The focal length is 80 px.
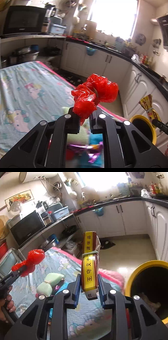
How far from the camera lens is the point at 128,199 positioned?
80.4 cm

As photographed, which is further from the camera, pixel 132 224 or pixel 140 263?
pixel 132 224

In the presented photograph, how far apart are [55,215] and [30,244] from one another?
0.652 m

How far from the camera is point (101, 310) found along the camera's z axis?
0.588ft

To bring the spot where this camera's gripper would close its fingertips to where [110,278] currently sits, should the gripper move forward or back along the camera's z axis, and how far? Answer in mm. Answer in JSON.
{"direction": "forward", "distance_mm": 122}

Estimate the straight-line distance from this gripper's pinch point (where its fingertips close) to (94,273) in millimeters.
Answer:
28

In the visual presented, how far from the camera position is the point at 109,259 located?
3.734 feet

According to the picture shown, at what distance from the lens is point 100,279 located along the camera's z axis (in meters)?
0.100

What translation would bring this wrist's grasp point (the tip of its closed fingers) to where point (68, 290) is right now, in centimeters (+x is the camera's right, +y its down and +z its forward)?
(-2.7, -0.1, -5.0)

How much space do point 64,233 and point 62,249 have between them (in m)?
0.363

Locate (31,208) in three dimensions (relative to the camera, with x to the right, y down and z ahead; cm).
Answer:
(-98.4, -86.8, 101.6)

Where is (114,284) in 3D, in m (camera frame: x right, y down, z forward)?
(0.094, 0.089, 0.221)

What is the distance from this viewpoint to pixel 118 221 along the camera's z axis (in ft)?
3.793

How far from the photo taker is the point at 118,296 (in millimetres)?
65

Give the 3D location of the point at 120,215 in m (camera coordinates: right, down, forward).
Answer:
(0.567, -0.660, 1.053)

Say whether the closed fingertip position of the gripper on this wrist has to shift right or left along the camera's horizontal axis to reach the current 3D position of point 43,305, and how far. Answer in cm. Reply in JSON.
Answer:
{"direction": "left", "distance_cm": 4.7}

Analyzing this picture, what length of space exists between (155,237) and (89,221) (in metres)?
1.146

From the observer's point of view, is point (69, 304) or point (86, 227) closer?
point (69, 304)

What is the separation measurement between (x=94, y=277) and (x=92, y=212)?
1384 mm

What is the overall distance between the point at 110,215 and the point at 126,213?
0.280 m

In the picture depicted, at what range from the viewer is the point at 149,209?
573 mm

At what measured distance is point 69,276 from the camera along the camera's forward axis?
1.127ft

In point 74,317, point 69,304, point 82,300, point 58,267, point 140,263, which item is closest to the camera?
point 69,304

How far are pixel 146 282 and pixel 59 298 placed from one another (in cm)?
42.1

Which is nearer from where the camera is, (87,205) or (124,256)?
(124,256)

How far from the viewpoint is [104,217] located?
1209mm

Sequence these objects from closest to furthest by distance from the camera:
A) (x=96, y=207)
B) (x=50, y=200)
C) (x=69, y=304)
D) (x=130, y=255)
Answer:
(x=69, y=304) < (x=130, y=255) < (x=96, y=207) < (x=50, y=200)
